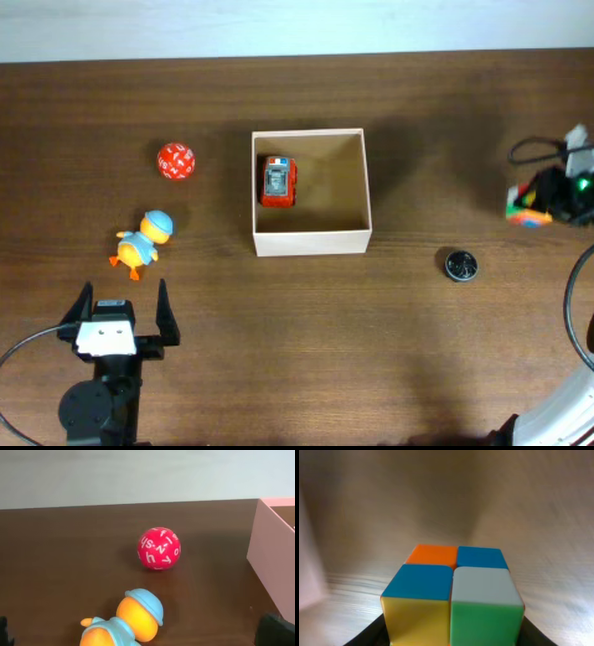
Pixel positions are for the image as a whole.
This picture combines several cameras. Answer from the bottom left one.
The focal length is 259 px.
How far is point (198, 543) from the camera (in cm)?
46.8
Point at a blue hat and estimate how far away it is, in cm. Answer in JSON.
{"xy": [147, 603], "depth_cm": 28.0}
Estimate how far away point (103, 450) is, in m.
0.584
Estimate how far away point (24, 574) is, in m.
0.416
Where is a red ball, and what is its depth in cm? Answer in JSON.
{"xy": [158, 548], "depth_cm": 37.0}
